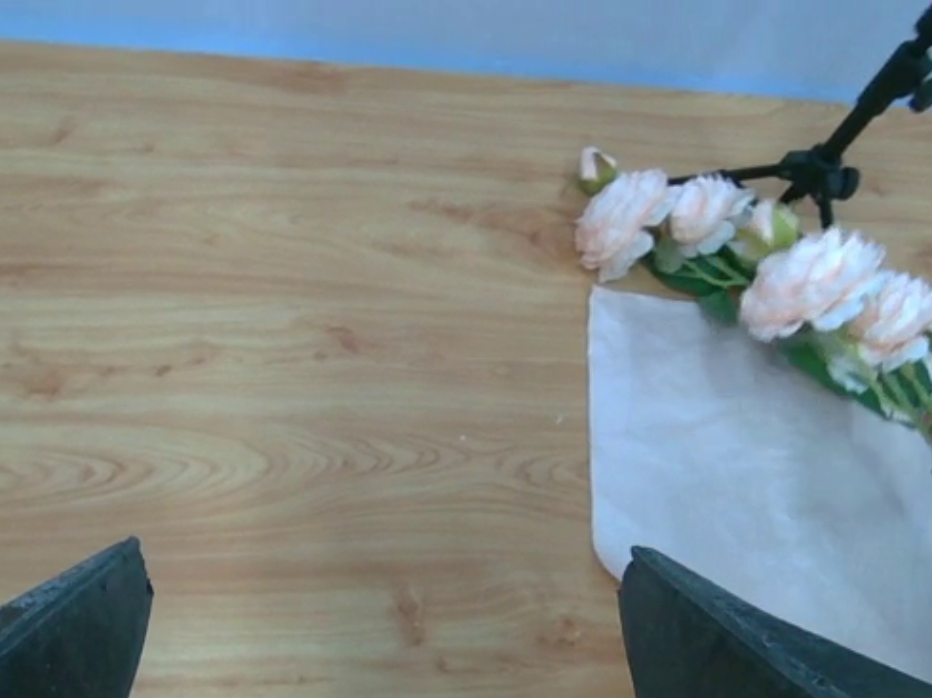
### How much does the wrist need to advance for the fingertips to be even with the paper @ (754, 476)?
around 24.0 centimeters

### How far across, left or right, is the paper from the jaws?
right: 23.0 centimeters

